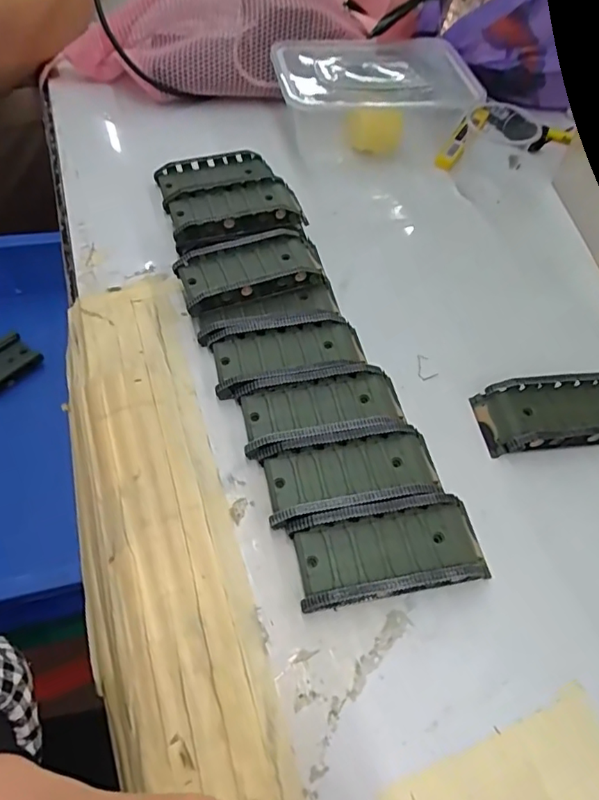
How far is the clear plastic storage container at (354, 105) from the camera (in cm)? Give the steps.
Endpoints: (284, 103), (486, 98)
Actual size ≈ 18.1 cm
Apparent size = √((486 − 284)² + (103 − 98)²) = 202 px
Focal length ≈ 520 px
Distance = focal length × actual size ÷ apparent size = 520 × 18.1 ÷ 202 = 46.6 cm
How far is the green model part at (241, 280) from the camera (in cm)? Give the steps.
Endpoints: (183, 287), (315, 249)
Actual size ≈ 9.5 cm
Apparent size = √((315 − 183)² + (287 − 249)²) = 137 px
Distance = focal length × actual size ÷ apparent size = 520 × 9.5 ÷ 137 = 36.1 cm
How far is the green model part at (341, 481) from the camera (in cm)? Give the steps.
Endpoints: (269, 493), (430, 456)
Actual size ≈ 9.1 cm
Apparent size = √((430 − 269)² + (493 − 456)²) = 165 px
Distance = focal length × actual size ÷ apparent size = 520 × 9.1 ÷ 165 = 28.7 cm
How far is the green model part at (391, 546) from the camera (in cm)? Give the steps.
Endpoints: (298, 569), (475, 535)
Actual size ≈ 9.1 cm
Apparent size = √((475 − 298)² + (569 − 535)²) = 180 px
Distance = focal length × actual size ÷ apparent size = 520 × 9.1 ÷ 180 = 26.3 cm
